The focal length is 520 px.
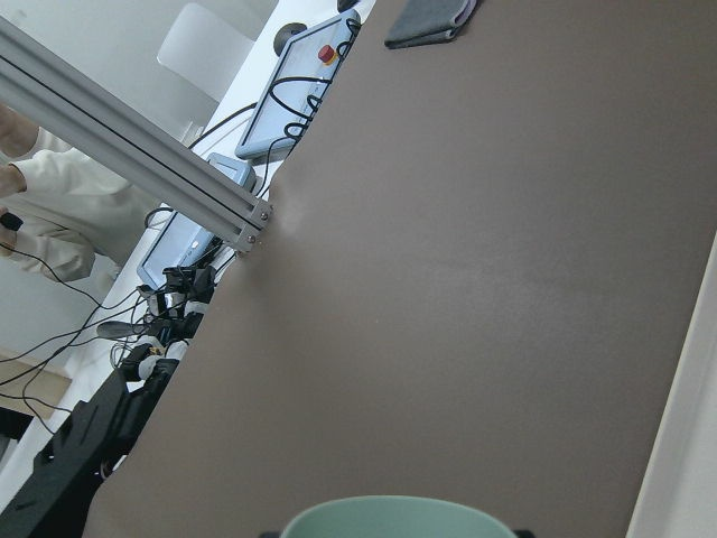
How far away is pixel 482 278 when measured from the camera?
38.6 centimetres

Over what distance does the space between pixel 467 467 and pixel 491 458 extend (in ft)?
0.055

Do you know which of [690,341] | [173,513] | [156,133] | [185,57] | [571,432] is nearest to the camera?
[690,341]

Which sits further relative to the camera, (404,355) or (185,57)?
(185,57)

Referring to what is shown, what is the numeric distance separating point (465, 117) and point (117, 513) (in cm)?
54.4

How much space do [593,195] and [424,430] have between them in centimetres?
19.9

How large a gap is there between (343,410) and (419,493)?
0.327 ft

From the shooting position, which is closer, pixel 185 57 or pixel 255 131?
pixel 255 131

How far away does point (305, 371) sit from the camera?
46.7 cm

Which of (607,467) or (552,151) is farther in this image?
(552,151)

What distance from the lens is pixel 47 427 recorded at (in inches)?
42.40

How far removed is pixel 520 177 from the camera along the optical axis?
16.06 inches

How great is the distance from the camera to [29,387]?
1.047m

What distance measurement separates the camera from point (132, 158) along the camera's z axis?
1.754 ft

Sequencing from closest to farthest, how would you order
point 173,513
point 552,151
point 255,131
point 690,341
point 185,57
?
1. point 690,341
2. point 552,151
3. point 173,513
4. point 255,131
5. point 185,57

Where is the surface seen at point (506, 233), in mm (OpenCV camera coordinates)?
(111, -29, 391)

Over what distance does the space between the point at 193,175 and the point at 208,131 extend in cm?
69.6

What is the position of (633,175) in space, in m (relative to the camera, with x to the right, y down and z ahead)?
(0.181, -0.064, 0.344)

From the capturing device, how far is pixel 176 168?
0.563m

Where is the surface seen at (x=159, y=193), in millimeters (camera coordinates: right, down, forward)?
(-214, -85, 560)

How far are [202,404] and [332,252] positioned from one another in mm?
213

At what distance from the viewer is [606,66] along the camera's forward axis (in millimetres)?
402

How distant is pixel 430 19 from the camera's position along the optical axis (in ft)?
1.935
